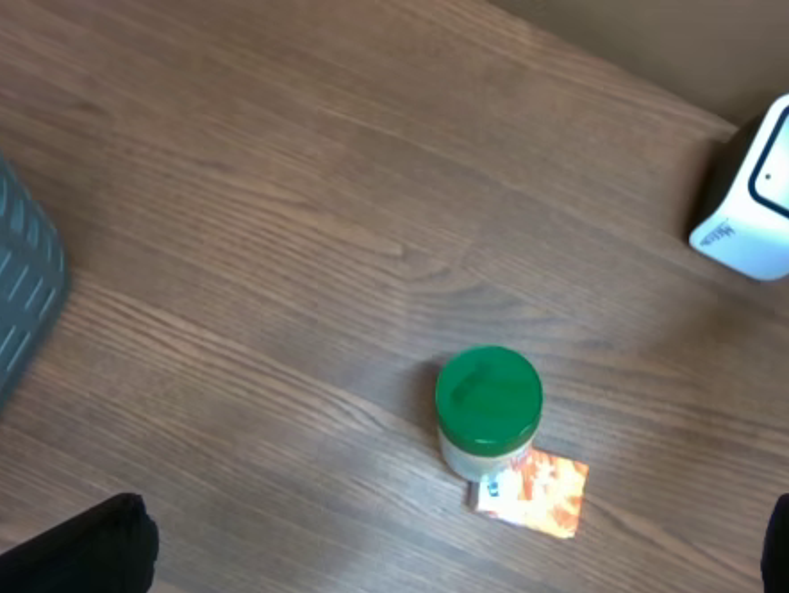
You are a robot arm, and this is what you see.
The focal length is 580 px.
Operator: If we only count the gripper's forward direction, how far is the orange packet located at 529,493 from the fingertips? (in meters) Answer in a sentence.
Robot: The fingertips would come level with the orange packet located at 529,493 after a forward move of 0.240 m.
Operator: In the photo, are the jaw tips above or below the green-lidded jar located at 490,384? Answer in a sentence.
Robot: The jaw tips appear below the green-lidded jar located at 490,384 in the photo.
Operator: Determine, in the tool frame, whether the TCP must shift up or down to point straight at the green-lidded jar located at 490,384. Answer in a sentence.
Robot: In the end effector's frame, pointing straight at the green-lidded jar located at 490,384 requires the gripper to move down.
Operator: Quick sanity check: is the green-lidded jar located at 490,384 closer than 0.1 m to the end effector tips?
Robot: no
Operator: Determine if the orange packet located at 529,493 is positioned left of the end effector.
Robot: no
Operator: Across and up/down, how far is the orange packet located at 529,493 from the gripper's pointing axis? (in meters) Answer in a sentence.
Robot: The in-plane displacement from the gripper axis to the orange packet located at 529,493 amounts to 0.067 m right and 0.213 m down.
